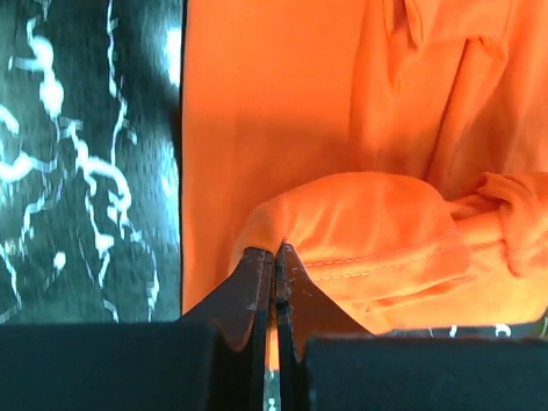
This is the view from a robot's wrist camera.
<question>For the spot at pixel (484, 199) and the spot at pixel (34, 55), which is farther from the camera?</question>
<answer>It's the spot at pixel (484, 199).</answer>
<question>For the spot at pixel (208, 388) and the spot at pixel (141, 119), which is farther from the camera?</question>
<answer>It's the spot at pixel (141, 119).</answer>
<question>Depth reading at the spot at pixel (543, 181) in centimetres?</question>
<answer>Its depth is about 20.2 cm.</answer>
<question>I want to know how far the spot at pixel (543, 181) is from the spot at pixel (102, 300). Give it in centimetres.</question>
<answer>Around 21.7 cm, point to point.</answer>
